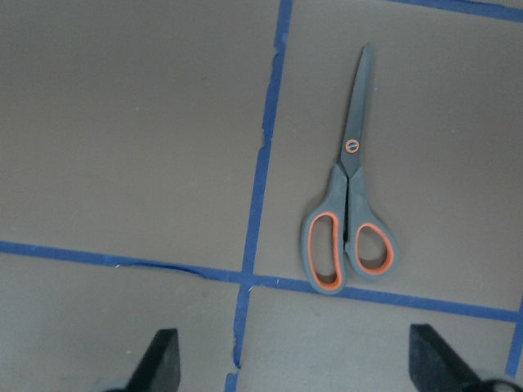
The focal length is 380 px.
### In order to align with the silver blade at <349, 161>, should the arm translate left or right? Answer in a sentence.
Relative to the gripper, the silver blade at <349, 161> is on the right.

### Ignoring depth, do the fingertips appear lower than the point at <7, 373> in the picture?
No.

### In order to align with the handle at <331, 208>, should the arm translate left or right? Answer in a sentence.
Relative to the gripper, the handle at <331, 208> is on the right.

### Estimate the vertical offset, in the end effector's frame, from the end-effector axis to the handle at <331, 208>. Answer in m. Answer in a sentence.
The up/down move of the end effector in its own frame that lines it up with the handle at <331, 208> is 0.03 meters up.

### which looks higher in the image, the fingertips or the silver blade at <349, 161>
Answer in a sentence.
The silver blade at <349, 161> is higher in the image.

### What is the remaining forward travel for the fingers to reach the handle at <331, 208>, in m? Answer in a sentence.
Along where the gripper points, the separation between its tips and the handle at <331, 208> is 0.15 meters.

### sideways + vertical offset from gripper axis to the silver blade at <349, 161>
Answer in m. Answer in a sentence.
The in-plane displacement from the gripper axis to the silver blade at <349, 161> amounts to 0.05 meters to the right and 0.07 meters up.

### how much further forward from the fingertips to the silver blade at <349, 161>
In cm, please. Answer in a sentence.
The fingertips would draw even with the silver blade at <349, 161> after a forward move of 15 centimeters.

